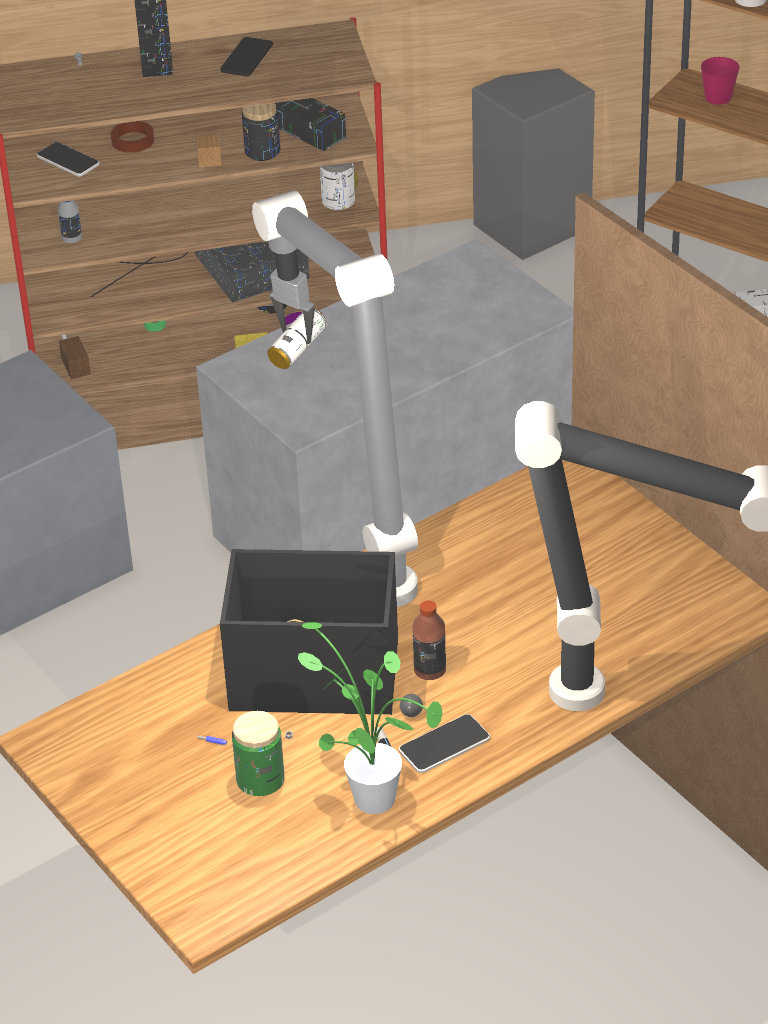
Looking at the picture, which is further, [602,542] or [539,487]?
[602,542]

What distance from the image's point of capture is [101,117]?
5857mm

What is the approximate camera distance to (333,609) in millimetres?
4792

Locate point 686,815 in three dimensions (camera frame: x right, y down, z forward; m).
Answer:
(0.644, 0.646, 5.471)

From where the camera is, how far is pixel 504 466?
239.46 inches

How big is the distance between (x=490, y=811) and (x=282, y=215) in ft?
4.874

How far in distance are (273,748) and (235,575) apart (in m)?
0.385

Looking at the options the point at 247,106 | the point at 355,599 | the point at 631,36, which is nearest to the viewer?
the point at 355,599

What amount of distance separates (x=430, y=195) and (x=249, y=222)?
3.436 ft

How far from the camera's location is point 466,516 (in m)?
5.103

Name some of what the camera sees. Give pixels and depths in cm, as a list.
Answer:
- jar (258,753): 447.1 cm
- phone (444,743): 462.2 cm

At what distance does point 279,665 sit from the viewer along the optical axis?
4.628 metres

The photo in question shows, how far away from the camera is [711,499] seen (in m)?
4.332

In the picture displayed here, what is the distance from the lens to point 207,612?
6.000 metres

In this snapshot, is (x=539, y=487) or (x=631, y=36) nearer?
(x=539, y=487)

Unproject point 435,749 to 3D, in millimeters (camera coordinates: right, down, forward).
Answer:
(92, 426, 4611)

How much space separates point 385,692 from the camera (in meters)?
4.656

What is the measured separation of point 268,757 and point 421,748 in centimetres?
29.8
